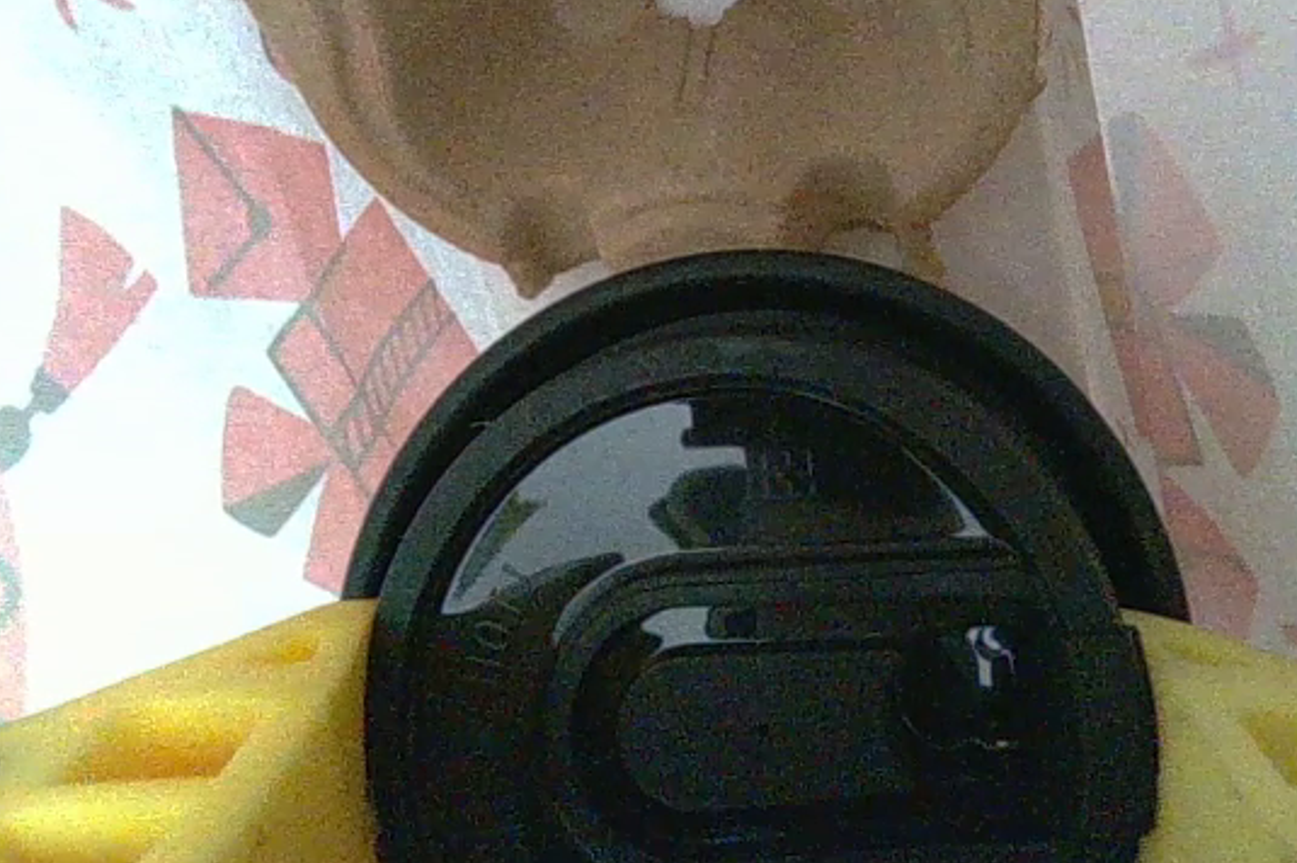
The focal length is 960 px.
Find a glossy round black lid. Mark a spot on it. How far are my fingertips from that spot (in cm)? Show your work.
Where the fingertips would meet: at (746, 660), depth ≈ 9.4 cm
Glossy round black lid: at (750, 556), depth ≈ 8.5 cm
Forward = object depth − fingertip depth = 8.5 − 9.4 = -0.9 cm
Right of the fingertips ≈ 0.0 cm
Down from the fingertips ≈ -1.3 cm
Straight-line distance = √(forward² + right² + down²) = √((-0.9)² + 0.0² + (-1.3)²) = 1.6 cm
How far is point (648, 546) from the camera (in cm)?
8.7
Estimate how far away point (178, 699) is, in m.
0.072
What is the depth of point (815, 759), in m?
0.080
